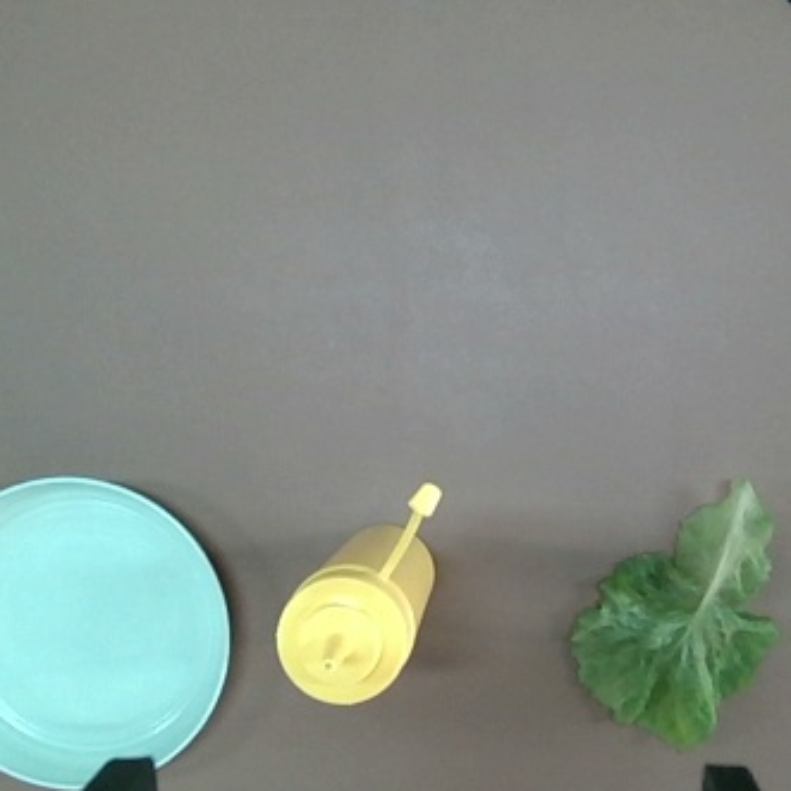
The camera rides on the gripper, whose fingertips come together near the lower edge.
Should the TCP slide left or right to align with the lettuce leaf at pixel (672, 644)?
Right, I think.

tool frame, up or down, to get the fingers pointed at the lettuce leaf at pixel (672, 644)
In the gripper's own frame, pointing straight at the lettuce leaf at pixel (672, 644) requires the gripper to move down.

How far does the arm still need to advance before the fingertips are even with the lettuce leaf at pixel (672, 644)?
The lettuce leaf at pixel (672, 644) is 40.4 centimetres ahead.

